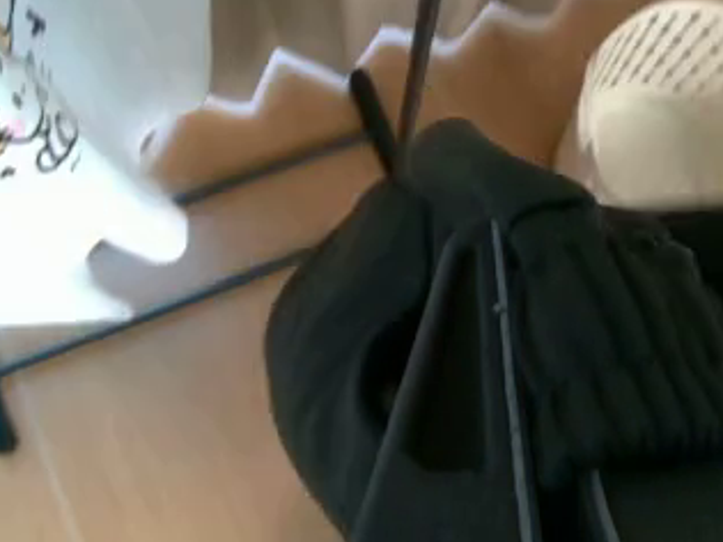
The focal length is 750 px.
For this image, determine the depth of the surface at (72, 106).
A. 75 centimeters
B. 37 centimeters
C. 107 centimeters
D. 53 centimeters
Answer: A
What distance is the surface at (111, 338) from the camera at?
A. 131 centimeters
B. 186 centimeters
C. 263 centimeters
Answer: A
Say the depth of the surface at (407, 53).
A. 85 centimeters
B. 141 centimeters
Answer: B
